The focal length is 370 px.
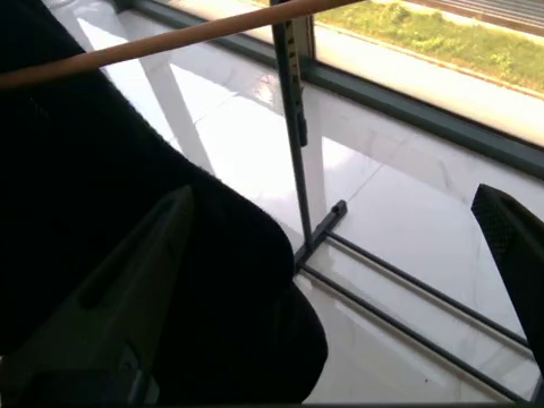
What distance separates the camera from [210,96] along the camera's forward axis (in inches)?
54.49

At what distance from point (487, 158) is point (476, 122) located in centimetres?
11.9

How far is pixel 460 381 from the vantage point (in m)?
0.748

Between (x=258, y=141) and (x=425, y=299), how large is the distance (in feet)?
2.318

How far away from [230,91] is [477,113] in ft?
2.805

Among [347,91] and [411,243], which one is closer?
[411,243]

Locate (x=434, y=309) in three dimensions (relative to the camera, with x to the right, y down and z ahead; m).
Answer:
(0.385, 0.251, 0.835)

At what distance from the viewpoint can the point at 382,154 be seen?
111.8cm

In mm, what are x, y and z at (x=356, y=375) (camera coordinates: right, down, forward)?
(187, 378, 792)

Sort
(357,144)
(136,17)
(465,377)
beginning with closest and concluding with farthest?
(465,377) → (357,144) → (136,17)

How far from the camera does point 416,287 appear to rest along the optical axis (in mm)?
874

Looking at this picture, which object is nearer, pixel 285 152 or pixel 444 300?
pixel 444 300

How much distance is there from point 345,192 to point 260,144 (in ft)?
1.093

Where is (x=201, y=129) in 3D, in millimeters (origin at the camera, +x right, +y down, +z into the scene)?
(-241, -256, 1291)

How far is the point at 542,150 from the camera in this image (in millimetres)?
978

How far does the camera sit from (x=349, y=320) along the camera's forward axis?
0.862 m

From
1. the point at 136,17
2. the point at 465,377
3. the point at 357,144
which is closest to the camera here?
the point at 465,377

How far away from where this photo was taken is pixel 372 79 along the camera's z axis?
126.0cm

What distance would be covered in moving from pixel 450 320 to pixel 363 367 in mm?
232

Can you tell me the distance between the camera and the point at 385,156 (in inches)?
43.81

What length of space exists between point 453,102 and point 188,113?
90.0 cm

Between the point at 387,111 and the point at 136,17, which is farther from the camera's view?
the point at 136,17

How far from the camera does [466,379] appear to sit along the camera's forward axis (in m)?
0.749
